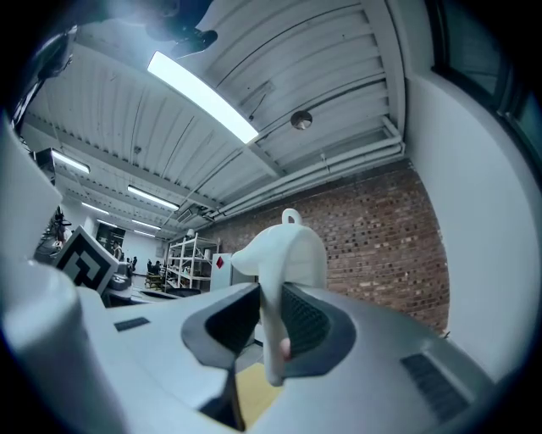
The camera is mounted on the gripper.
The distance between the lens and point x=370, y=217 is 1.284 meters.
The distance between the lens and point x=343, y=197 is 1.555 meters.
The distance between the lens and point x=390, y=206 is 1.161 meters.
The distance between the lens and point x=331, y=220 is 1.564 meters.
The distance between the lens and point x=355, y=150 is 1.170 meters.
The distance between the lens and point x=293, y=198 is 2.033 meters.
